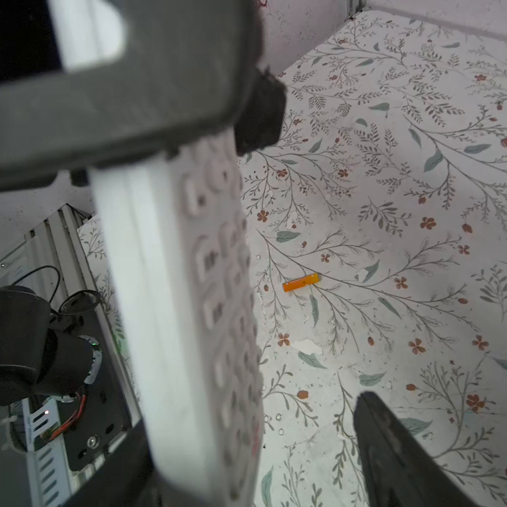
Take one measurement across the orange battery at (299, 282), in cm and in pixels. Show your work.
Real size ≈ 4.3 cm
Edges: (283, 288), (318, 276)
Size in the image = √((318 - 283)² + (288 - 276)²) = 37 px
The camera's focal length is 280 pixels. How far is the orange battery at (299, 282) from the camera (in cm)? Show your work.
Depth = focal length × real size / size in the image = 280 × 4.3 / 37 = 32.5 cm
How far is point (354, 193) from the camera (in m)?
0.38
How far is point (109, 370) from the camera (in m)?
0.34
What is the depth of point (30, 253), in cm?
49.3
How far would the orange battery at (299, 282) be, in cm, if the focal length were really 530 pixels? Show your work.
Depth = focal length × real size / size in the image = 530 × 4.3 / 37 = 61.6 cm
